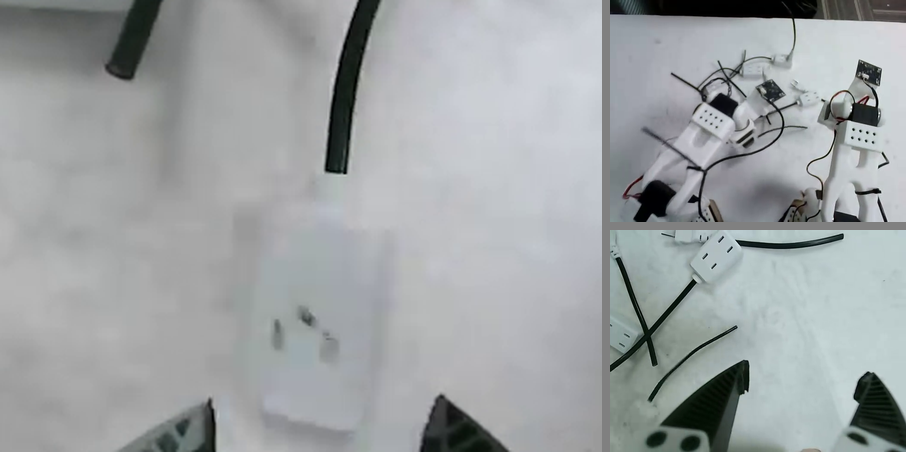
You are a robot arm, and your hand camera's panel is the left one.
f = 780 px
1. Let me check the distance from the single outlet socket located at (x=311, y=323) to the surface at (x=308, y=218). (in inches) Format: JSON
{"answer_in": 1.0}
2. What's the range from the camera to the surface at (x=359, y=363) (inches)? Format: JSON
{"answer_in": 7.5}
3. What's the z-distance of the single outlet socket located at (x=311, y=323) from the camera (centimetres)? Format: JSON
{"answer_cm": 18.6}
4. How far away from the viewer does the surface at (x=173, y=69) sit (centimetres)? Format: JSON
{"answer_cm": 16.7}
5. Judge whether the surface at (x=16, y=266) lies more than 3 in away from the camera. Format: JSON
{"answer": true}
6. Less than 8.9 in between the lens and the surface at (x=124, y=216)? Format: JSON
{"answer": true}
